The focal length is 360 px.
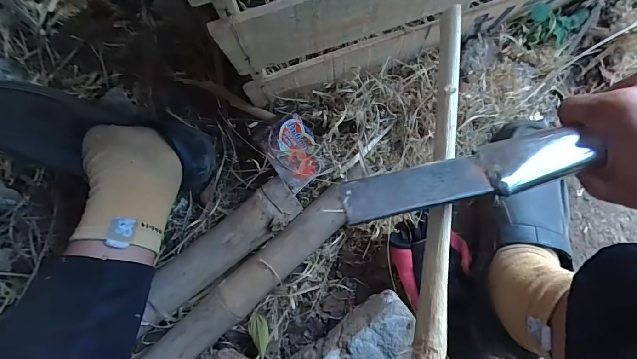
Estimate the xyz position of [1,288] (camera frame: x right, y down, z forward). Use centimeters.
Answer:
(-39.7, 13.7, 44.7)

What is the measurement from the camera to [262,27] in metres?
0.285

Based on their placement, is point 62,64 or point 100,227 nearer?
point 100,227

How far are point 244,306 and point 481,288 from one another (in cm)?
26.9

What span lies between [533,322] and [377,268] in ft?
0.582

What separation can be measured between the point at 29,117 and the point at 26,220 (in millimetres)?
128

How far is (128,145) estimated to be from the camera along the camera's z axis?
39.6 cm

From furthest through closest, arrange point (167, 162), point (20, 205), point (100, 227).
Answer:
point (20, 205)
point (167, 162)
point (100, 227)

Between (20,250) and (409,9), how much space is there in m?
0.535

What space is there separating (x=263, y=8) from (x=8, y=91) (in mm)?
334

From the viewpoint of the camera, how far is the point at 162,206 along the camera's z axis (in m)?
0.400

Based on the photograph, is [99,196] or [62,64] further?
[62,64]

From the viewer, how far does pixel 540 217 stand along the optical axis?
38.9 cm

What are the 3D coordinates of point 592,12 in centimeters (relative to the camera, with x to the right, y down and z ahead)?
(35.0, -21.4, 45.7)

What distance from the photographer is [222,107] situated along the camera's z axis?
0.479 m

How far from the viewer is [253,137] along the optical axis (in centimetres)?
45.0

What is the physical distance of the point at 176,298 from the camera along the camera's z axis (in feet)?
1.377

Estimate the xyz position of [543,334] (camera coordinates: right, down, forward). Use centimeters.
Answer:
(18.3, 12.6, 29.0)

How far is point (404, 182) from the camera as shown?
0.748ft

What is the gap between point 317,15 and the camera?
0.292m

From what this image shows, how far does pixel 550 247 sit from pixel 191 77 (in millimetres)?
472

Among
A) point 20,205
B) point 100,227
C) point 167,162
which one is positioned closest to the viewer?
point 100,227

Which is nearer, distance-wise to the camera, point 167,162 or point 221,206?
point 167,162
